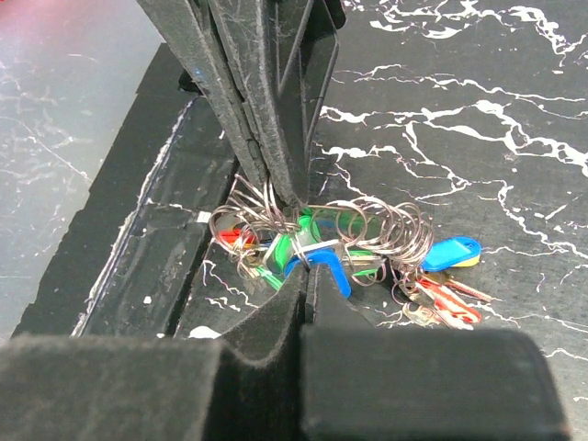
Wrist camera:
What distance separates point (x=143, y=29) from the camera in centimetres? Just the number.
43.0

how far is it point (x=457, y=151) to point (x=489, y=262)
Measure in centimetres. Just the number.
8.9

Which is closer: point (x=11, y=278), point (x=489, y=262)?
point (x=489, y=262)

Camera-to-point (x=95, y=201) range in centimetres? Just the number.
35.2

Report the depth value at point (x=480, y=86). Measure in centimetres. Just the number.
30.8

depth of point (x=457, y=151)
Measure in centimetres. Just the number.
29.1

